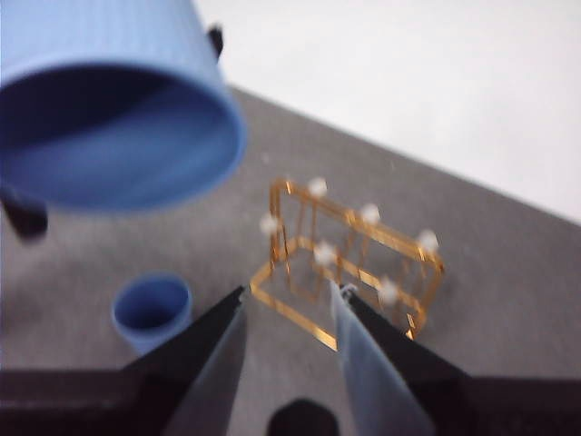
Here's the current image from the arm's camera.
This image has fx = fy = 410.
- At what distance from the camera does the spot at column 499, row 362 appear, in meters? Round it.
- 0.53 m
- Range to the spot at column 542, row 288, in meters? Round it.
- 0.62 m
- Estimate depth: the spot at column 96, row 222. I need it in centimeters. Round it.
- 67 cm
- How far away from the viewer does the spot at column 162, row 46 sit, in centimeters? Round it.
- 11 cm
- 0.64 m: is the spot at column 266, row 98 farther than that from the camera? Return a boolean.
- true
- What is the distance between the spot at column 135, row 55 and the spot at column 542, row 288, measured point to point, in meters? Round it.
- 0.68 m
